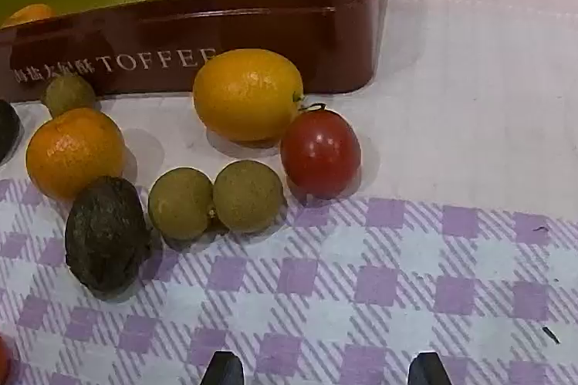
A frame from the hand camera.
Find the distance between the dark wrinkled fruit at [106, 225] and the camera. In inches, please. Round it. Approximately 6 inches.
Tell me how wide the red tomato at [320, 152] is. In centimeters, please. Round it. My estimate is 3 centimeters.
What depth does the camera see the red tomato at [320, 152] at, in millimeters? Maybe 152 millimeters.
